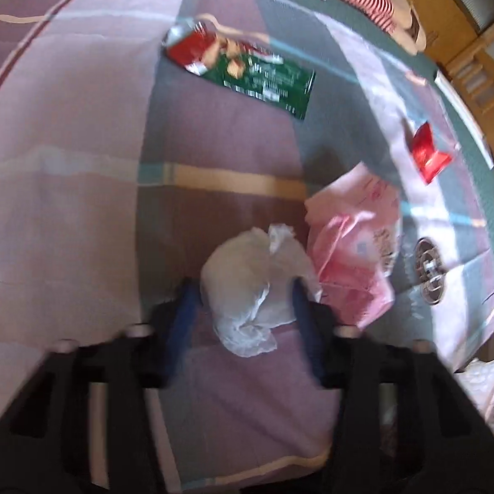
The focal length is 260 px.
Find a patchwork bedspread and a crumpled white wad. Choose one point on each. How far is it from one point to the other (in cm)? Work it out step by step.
Patchwork bedspread: at (42, 210), depth ≈ 11.0 cm
Crumpled white wad: at (252, 280), depth ≈ 10.8 cm
Gap across the image ≈ 11.7 cm
Depth gap = 11.0 - 10.8 = 0.2 cm
Total distance = √(gap across the image² + depth gap²) = √(11.7² + 0.2²) = 11.7 cm
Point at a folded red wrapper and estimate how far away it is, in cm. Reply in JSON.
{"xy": [427, 153], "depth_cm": 28.0}
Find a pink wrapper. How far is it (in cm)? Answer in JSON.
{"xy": [352, 252], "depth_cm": 12.3}
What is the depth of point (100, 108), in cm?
14.4
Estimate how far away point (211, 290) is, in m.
0.110
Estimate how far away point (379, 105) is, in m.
0.311
